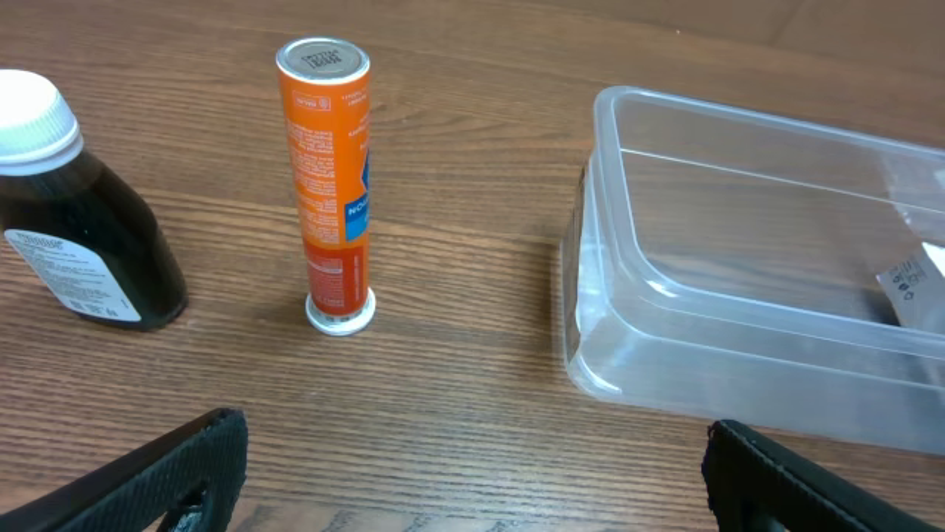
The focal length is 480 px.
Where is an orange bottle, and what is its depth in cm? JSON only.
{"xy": [322, 64], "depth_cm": 14.1}
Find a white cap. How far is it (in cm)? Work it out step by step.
Position in the image: (40, 138)
Edge pixels: (41, 77), (41, 172)
Size in pixels = 172 - 77 = 95 px
Physical size ≈ 3.0 cm
Distance from the camera = focal length · physical size / size in pixels = 480 · 3.0 / 95 = 15.2 cm
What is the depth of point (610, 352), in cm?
19.6
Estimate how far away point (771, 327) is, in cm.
16.4
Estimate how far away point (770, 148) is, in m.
0.252
